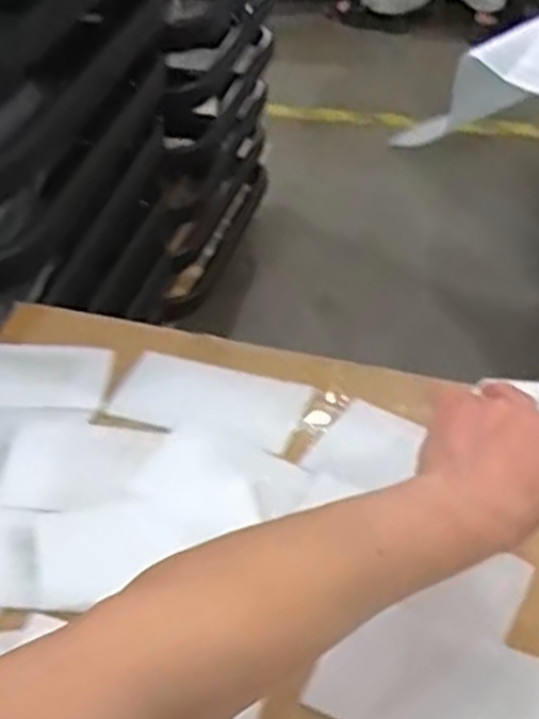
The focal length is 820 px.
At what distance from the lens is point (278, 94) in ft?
8.405

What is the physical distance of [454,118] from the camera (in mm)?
2017

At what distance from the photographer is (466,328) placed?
1840mm

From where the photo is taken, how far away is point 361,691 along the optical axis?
43.3cm

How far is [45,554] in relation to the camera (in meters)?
0.508

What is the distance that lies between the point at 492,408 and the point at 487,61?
145.2 centimetres

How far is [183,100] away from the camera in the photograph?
1.301m

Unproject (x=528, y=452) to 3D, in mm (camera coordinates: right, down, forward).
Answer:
(128, 49, 427)

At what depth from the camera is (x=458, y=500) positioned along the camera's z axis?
0.382 metres

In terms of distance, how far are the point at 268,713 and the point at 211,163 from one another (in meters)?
1.190

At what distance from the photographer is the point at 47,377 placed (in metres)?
0.631

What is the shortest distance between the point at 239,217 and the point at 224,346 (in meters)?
1.055

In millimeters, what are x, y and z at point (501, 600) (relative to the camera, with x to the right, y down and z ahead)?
(135, 143, 484)

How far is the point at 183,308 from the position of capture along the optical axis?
144.0cm

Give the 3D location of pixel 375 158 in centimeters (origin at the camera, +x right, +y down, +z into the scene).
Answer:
(24.4, -46.8, 213.4)

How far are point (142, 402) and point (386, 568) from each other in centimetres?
32.0
